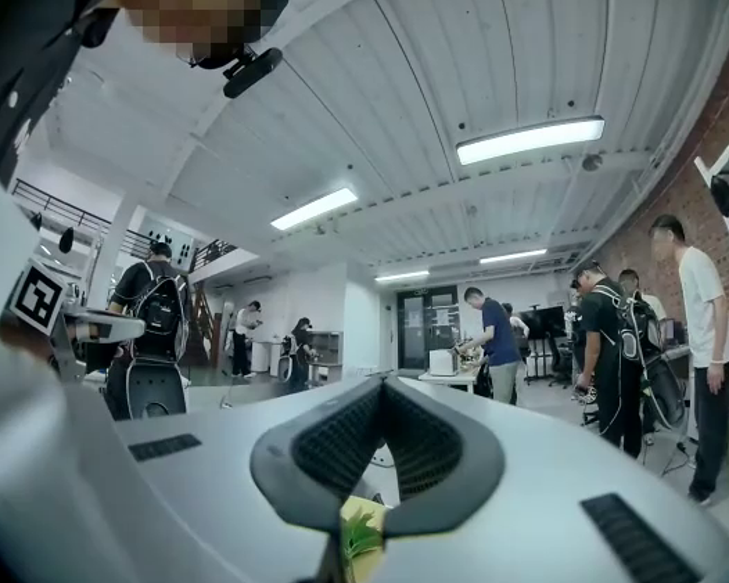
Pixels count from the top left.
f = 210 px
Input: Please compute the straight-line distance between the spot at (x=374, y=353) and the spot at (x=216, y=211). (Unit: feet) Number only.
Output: 14.2
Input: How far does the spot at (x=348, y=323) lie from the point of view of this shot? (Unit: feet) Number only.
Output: 14.1
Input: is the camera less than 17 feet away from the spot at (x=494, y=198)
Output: yes
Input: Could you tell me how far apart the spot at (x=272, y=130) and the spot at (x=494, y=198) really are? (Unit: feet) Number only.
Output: 8.9
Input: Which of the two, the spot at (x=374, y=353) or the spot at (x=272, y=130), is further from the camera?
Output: spot at (x=374, y=353)
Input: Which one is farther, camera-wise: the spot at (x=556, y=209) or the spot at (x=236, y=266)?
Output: spot at (x=236, y=266)
